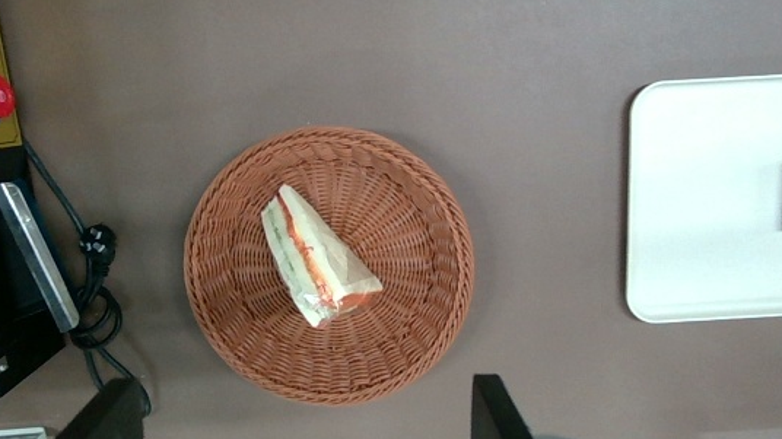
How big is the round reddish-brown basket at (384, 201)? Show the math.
True size: about 29.1 cm
Edges: (186, 266), (473, 266)
Apparent size = 473 - 186 = 287 px
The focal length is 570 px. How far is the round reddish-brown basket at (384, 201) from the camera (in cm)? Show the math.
Distance = focal length * true size / apparent size = 570 * 29.1 / 287 = 57.8 cm
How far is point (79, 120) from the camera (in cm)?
60.2
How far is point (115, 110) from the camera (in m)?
0.600
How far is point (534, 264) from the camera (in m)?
0.625
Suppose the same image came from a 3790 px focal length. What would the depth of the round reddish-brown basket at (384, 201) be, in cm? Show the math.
Distance = focal length * true size / apparent size = 3790 * 29.1 / 287 = 384.3 cm
